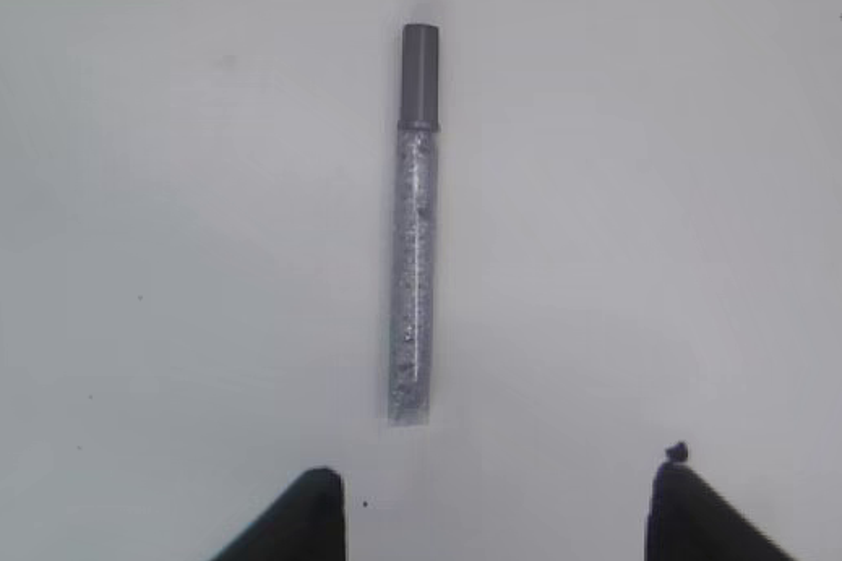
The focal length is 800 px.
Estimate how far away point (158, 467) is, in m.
0.26
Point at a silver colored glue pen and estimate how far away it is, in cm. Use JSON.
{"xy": [419, 109], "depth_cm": 25.4}
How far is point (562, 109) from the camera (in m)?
0.27
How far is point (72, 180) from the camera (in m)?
0.25
